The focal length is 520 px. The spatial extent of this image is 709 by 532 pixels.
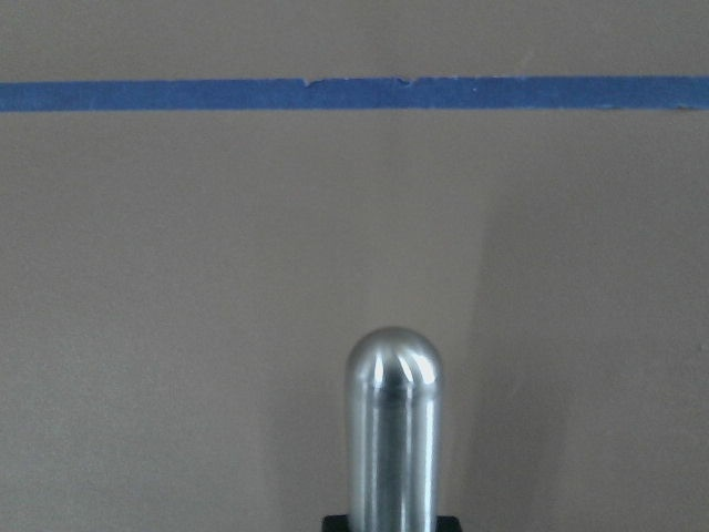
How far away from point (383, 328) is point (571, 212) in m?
0.074

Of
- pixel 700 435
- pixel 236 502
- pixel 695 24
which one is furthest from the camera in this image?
pixel 236 502

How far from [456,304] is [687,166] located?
0.085 m

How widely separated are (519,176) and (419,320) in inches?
2.33

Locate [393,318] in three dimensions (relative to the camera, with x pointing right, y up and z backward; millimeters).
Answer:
(14, -18, -183)

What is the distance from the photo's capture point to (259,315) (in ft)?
0.619

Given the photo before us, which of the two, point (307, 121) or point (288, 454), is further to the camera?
point (288, 454)

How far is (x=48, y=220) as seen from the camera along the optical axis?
18.9 centimetres

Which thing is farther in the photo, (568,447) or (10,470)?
(10,470)

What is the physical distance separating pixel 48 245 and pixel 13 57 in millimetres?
66

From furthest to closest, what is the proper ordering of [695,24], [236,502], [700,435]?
[236,502], [700,435], [695,24]

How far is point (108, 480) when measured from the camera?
0.693 ft

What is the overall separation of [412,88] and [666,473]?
165mm

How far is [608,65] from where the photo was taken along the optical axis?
6.29 inches

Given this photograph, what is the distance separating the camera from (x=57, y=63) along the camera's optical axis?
176 millimetres

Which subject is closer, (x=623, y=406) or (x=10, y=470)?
(x=623, y=406)

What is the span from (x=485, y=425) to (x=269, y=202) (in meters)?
0.112

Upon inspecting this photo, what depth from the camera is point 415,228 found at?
6.93 inches

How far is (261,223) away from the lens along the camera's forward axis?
181 millimetres

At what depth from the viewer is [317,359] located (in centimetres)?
19.0

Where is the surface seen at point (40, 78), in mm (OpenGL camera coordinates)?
(-109, 66, -178)

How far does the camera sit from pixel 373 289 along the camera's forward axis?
0.596ft

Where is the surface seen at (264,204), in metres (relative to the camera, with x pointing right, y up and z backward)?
(-0.032, 0.023, -0.180)
